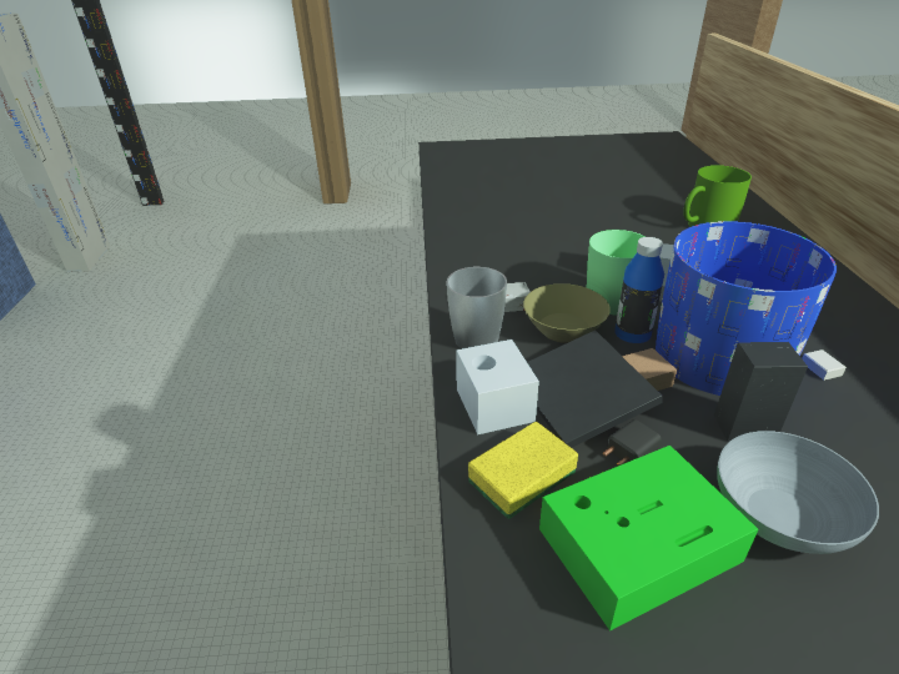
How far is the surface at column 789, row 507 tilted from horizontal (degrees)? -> About 0°.
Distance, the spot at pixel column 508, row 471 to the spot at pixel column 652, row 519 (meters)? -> About 0.142 m.
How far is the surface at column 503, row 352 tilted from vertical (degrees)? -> About 90°.
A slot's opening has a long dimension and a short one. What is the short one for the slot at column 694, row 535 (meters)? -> About 0.008 m.
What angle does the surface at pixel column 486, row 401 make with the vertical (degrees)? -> About 0°.
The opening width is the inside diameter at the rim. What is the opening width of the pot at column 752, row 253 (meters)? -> About 0.169 m.
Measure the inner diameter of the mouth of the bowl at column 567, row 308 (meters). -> About 0.115 m.
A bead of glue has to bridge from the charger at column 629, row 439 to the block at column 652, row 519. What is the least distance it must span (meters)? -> About 0.020 m.
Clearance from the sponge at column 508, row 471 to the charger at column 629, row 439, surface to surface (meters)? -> About 0.033 m.
